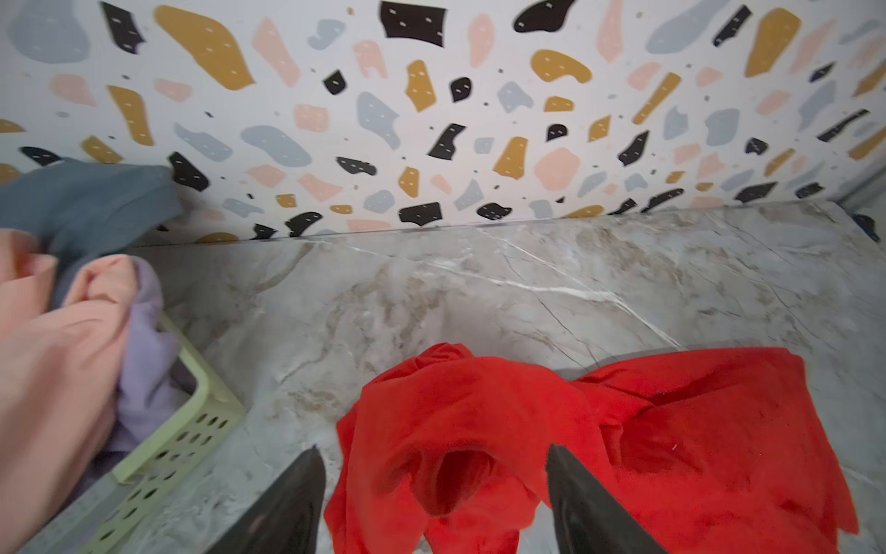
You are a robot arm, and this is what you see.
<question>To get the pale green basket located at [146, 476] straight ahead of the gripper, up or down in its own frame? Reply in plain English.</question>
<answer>To aim directly at the pale green basket located at [146, 476], the end effector must shift, in its own frame, down.</answer>
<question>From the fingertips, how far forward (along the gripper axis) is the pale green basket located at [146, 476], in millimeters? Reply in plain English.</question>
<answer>Depth-wise, along the approach, the pale green basket located at [146, 476] lies in front of the fingers by 72 millimeters.</answer>
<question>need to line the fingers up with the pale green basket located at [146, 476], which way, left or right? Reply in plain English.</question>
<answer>Relative to the end effector, the pale green basket located at [146, 476] falls on the left.</answer>
